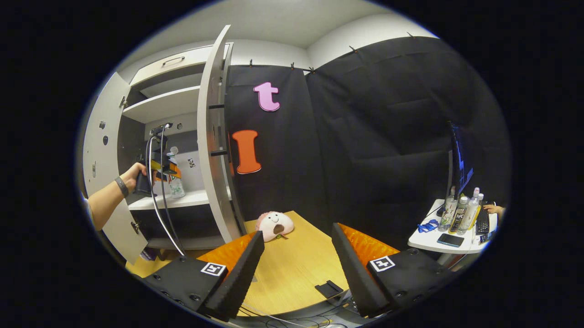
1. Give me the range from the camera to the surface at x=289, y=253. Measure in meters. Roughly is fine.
About 0.57 meters from the camera.
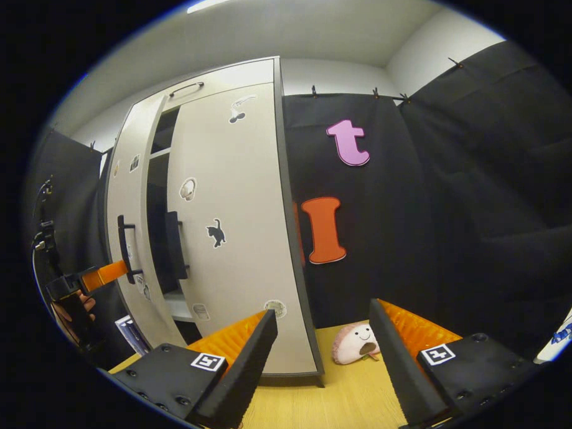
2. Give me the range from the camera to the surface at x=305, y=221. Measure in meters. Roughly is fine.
About 0.85 meters from the camera.
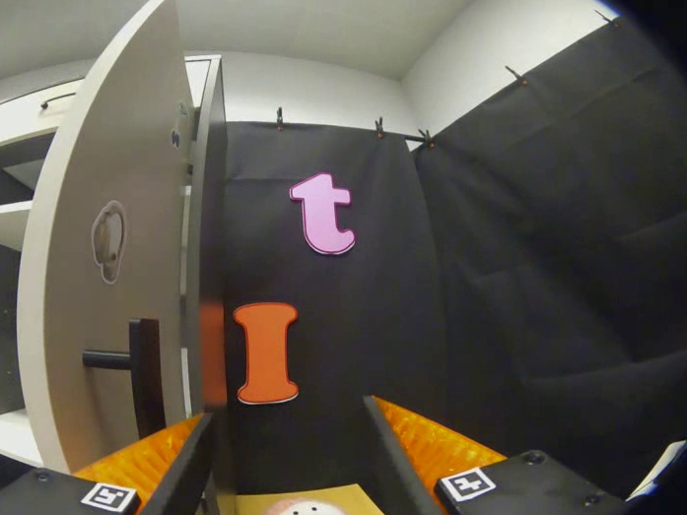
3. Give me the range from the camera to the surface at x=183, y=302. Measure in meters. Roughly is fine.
About 0.30 meters from the camera.
